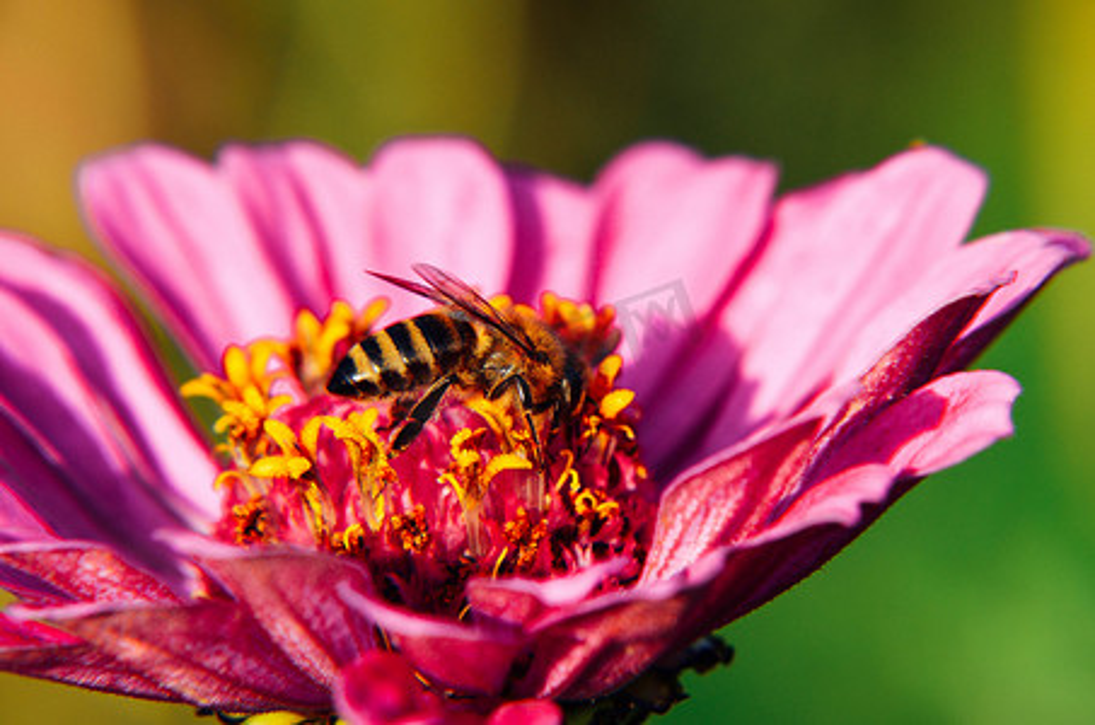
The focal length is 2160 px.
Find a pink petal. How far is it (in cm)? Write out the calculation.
Position in the image: (818, 291)
Edge pixels: (656, 462), (953, 158)
Span in pixels = √((953 − 656)² + (462 − 158)²) = 425 px
Physical span ≈ 2.4 cm
Depth = focal length × physical span / span in pixels = 2160 × 2.4 / 425 = 12.2 cm
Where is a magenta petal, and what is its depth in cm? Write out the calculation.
Position in the image: (856, 491)
Edge pixels: (680, 634), (1006, 375)
Span in pixels = √((1006 − 680)² + (634 − 375)²) = 416 px
Physical span ≈ 1.8 cm
Depth = focal length × physical span / span in pixels = 2160 × 1.8 / 416 = 9.3 cm
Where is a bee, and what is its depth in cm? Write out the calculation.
Position in the image: (462, 358)
Edge pixels: (346, 354), (588, 366)
Span in pixels = √((588 − 346)² + (366 − 354)²) = 242 px
Physical span ≈ 1.2 cm
Depth = focal length × physical span / span in pixels = 2160 × 1.2 / 242 = 10.7 cm
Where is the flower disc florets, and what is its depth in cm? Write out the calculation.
Position in the image: (436, 479)
Edge pixels: (184, 392), (653, 499)
Span in pixels = √((653 − 184)² + (499 − 392)²) = 481 px
Physical span ≈ 2.3 cm
Depth = focal length × physical span / span in pixels = 2160 × 2.3 / 481 = 10.3 cm
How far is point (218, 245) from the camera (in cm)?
12.9
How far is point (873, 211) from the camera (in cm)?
11.8
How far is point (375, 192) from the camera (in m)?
0.133
